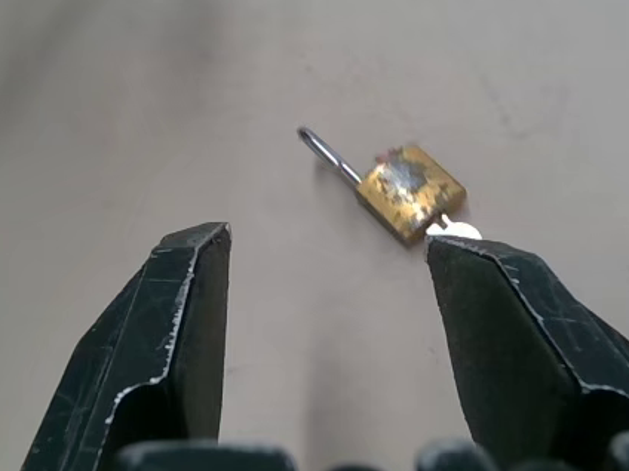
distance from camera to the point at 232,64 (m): 0.210
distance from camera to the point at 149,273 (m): 0.075
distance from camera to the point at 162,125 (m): 0.199
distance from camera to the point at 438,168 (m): 0.176
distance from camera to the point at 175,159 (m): 0.191
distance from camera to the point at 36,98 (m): 0.211
